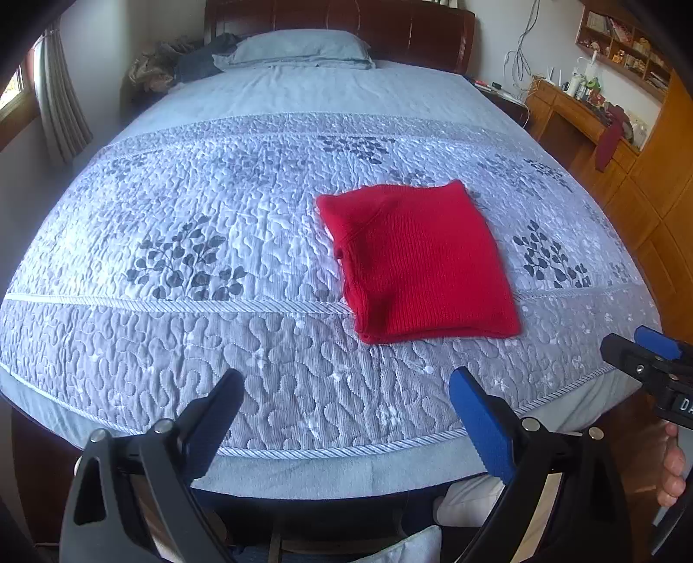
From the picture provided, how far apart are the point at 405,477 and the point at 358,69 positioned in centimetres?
159.4

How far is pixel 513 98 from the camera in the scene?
1307 mm

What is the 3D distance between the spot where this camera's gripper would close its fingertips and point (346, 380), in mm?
125

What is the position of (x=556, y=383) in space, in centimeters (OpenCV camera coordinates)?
(25.8, 11.0, 23.6)

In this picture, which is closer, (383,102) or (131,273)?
(131,273)

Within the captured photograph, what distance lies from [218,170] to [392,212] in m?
0.358

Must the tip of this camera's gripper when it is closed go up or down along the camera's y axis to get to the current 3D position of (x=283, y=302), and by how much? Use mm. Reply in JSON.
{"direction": "up", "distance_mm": 26}

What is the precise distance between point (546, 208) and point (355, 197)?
406 mm

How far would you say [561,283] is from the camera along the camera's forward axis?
0.305 metres

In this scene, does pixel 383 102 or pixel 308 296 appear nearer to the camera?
pixel 308 296

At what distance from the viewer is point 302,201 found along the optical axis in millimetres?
394

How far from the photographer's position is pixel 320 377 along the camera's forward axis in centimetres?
24.4

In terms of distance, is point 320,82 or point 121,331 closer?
point 121,331

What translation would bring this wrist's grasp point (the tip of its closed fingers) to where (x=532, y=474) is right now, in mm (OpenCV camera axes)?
(52, 15, -84)

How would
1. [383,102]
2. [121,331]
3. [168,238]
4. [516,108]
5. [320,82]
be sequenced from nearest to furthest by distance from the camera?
[121,331] → [168,238] → [383,102] → [320,82] → [516,108]

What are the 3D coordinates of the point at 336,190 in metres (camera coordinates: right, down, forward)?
(-0.015, -0.172, 0.415)

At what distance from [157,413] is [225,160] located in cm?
48.7

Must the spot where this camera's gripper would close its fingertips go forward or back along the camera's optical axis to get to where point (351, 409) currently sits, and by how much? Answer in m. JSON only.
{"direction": "forward", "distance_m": 0.100}

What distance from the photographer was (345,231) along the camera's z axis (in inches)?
12.15

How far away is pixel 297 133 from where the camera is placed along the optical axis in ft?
1.809

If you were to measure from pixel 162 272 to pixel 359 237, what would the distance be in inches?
10.17

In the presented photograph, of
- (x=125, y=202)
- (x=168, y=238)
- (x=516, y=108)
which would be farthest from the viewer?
(x=516, y=108)

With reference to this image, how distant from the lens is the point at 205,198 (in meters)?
0.384

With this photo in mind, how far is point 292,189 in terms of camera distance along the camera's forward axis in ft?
1.351

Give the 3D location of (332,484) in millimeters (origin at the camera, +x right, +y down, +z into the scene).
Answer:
(-12, 169, 191)

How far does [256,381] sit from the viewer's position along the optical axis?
232mm

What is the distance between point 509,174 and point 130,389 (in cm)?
75.8
